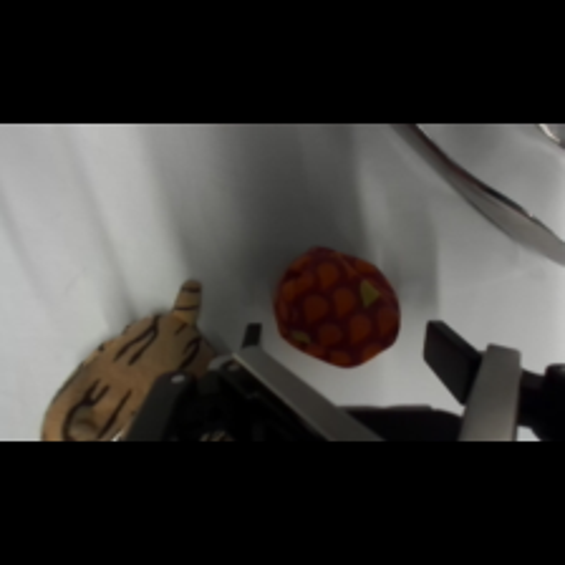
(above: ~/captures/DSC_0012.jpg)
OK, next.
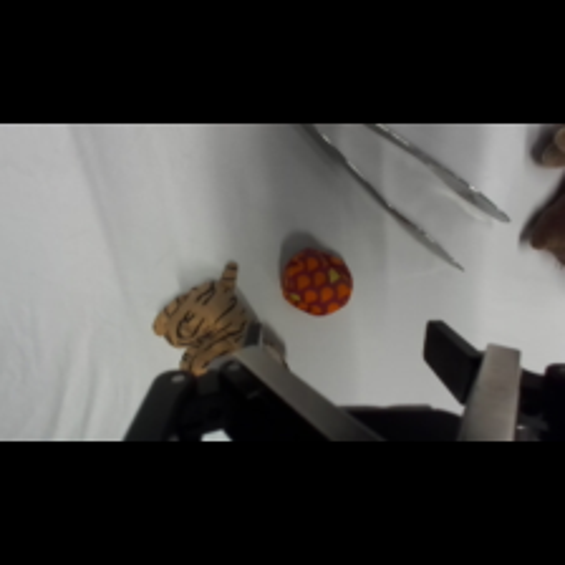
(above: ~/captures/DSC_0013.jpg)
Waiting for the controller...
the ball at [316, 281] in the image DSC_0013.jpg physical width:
65 millimetres
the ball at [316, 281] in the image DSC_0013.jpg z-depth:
272 millimetres
